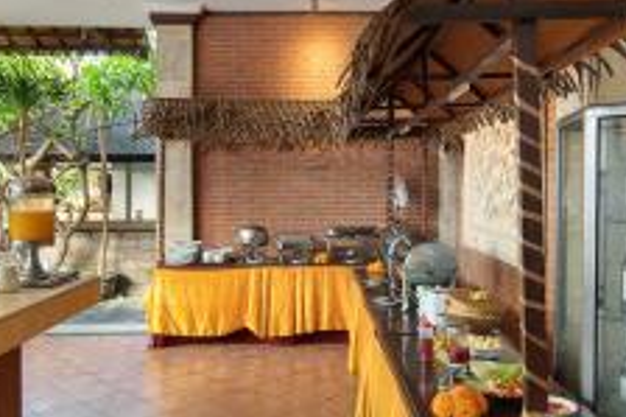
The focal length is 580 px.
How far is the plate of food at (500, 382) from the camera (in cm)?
216.3
